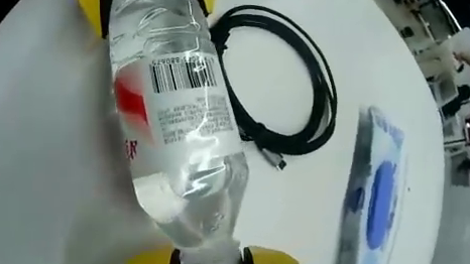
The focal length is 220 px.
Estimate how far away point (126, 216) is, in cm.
12.0
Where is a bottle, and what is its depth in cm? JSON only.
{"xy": [183, 147], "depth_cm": 8.0}
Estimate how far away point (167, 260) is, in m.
0.089
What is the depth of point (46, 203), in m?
0.104
